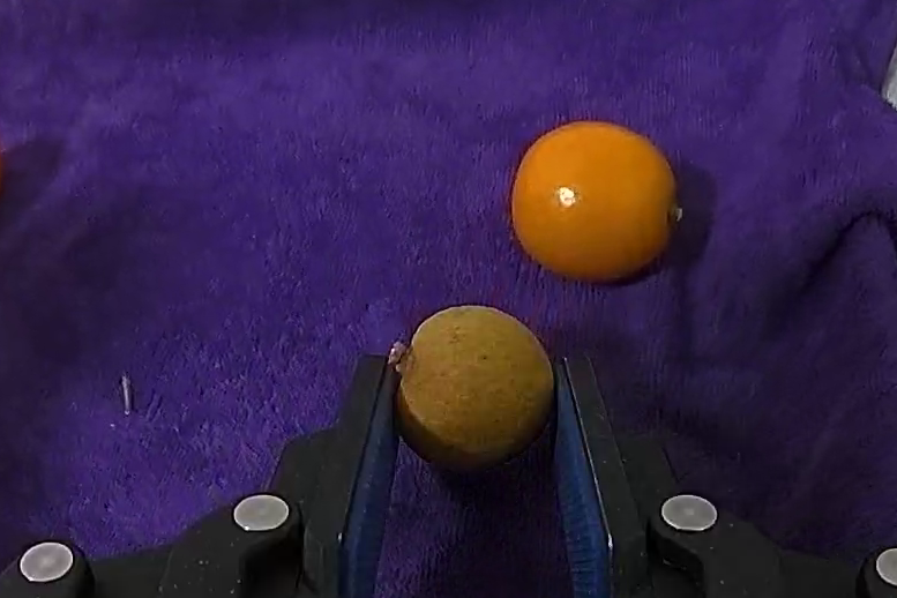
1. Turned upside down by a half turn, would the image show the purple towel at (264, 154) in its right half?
yes
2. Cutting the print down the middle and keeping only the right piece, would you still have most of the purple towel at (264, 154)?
no
